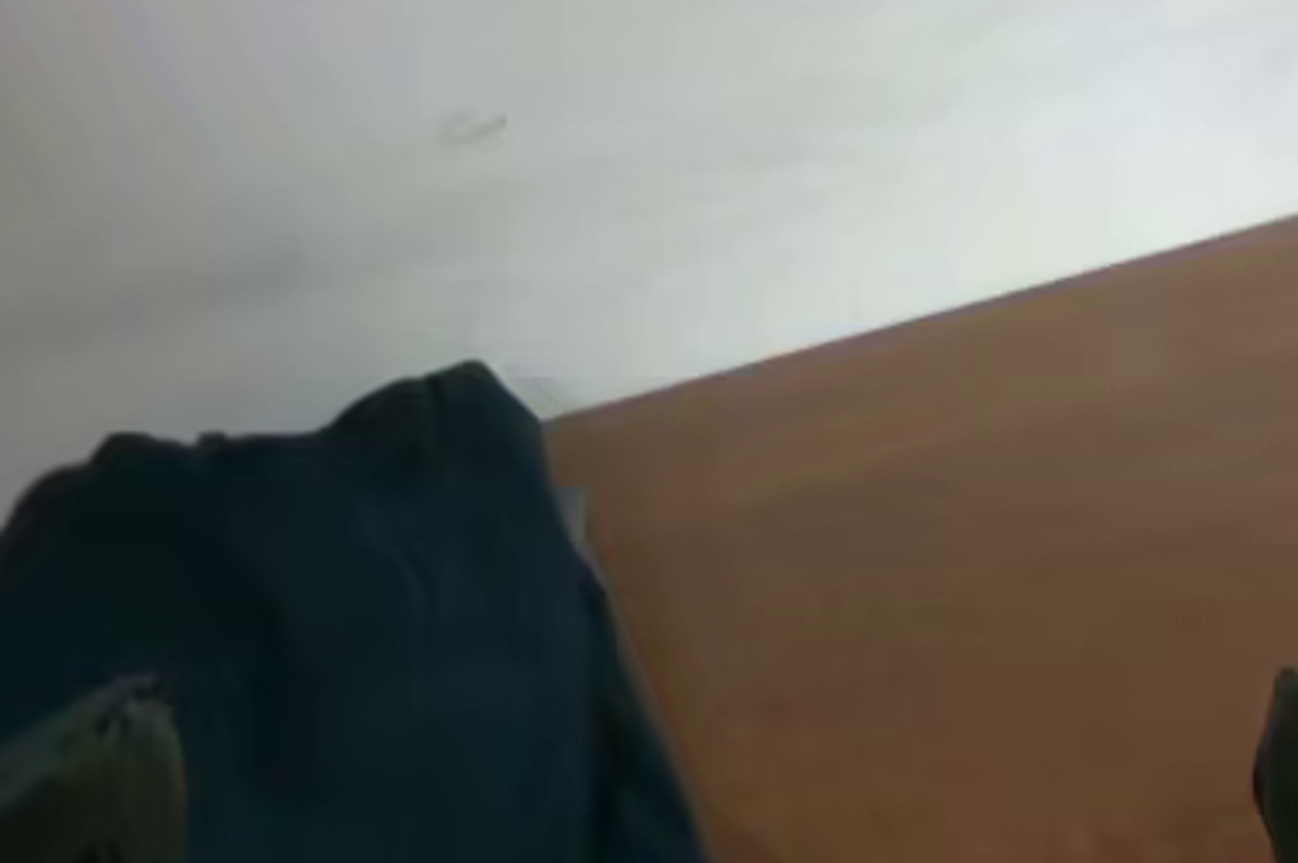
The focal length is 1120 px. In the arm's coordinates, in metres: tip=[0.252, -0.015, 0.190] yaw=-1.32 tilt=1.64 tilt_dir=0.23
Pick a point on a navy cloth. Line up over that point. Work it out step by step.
Navy cloth: at (333, 577)
Where the gripper would land: below the picture
Error right in the picture ≈ -0.180 m
Error up in the picture ≈ 0.272 m
Picture right, in the arm's axes = (cos(yaw), sin(yaw)) = (cos(-1.32), sin(-1.32)) = (0.248, -0.969)
Picture up, in the arm's axes = (-sin(yaw), cos(yaw)) = (0.969, 0.248)
Move = error right × picture right + error up × picture up = -0.180 × (0.248, -0.969) + 0.272 × (0.969, 0.248) = (0.219, 0.242) m
Goal = tip + move = (0.252, -0.015) + (0.219, 0.242) = (0.471, 0.227) m
Distance to move = √(0.219² + 0.242²) = 0.326 m
Lined up before the move (within 0.02 m)? 0.326 ≥ 0.02, so no
